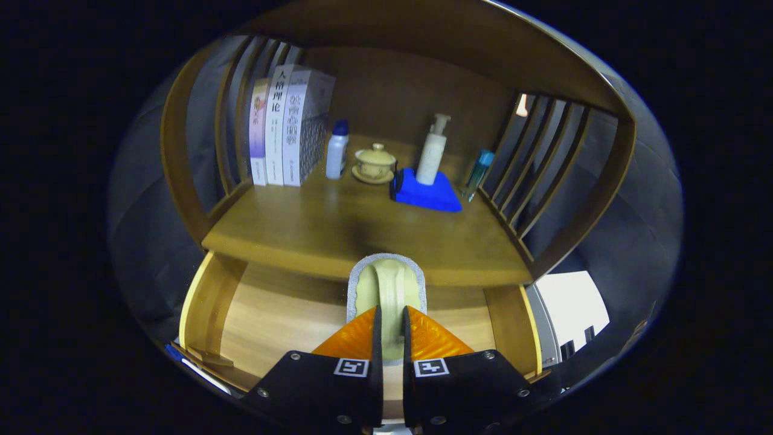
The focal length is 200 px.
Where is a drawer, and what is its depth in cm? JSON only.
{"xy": [272, 315], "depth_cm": 24.0}
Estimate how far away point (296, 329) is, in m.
0.23
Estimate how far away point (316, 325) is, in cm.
25.0
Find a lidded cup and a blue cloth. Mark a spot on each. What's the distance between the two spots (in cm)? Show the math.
Lidded cup: at (375, 162), depth ~ 34.3 cm
Blue cloth: at (429, 193), depth ~ 37.1 cm
Difference across the image ~ 11.9 cm
Depth difference = 37.1 - 34.3 = 2.8 cm
Total distance = sqrt(difference across the image**2 + depth difference**2) = sqrt(11.9**2 + 2.8**2) = 12.2 cm
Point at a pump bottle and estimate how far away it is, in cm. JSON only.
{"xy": [432, 151], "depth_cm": 36.5}
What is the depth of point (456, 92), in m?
0.33
